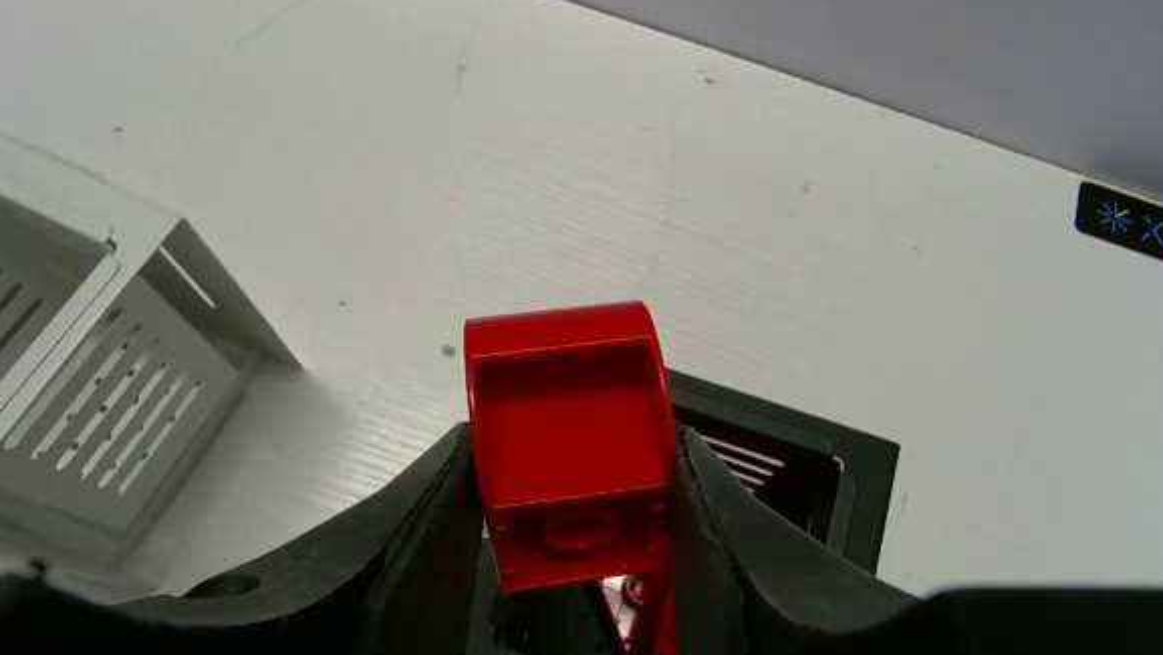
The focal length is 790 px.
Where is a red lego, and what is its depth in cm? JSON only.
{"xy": [567, 387], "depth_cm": 13.6}
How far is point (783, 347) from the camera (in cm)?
37.5
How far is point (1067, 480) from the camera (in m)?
0.36
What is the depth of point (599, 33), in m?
0.43
